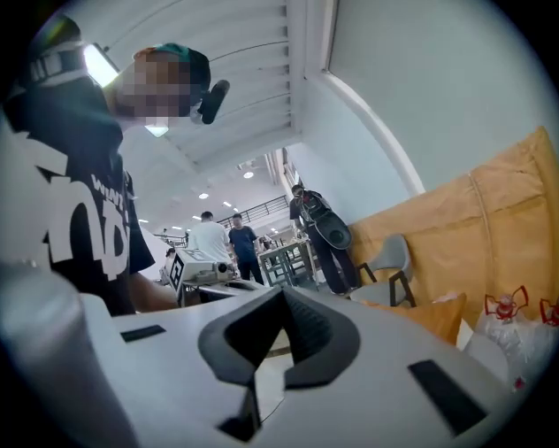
[request] Estimate the distance that separates point (x=195, y=301) and point (x=261, y=258). [inches] Answer in JSON.
[reply] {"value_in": 91.8}
[request] Estimate depth: point (x=383, y=275). [inches] Answer in JSON.
[reply] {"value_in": 42.5}
[request] How much farther away does point (x=261, y=258) sit than point (x=363, y=154) in inches? Answer in JSON.
[reply] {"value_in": 57.4}
[request] Check whether the distance from the camera to point (x=195, y=301) exceeds 3.7 inches. Answer in JSON.
[reply] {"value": true}
[request] checking depth order, point (x=386, y=235) or point (x=271, y=260) nearer the camera? Answer in JSON.
[reply] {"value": "point (x=386, y=235)"}
[request] How far from the camera would you say point (x=386, y=113) is in inches? Answer in JSON.
[reply] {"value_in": 27.0}
[request] Length of the straight line joining point (x=271, y=260) and point (x=386, y=235) in inches? Answer in JSON.
[reply] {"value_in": 79.2}
[request] I need the actual distance from point (x=363, y=154) to point (x=386, y=113), not the on-screen one. [inches] Answer in JSON.
[reply] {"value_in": 15.7}
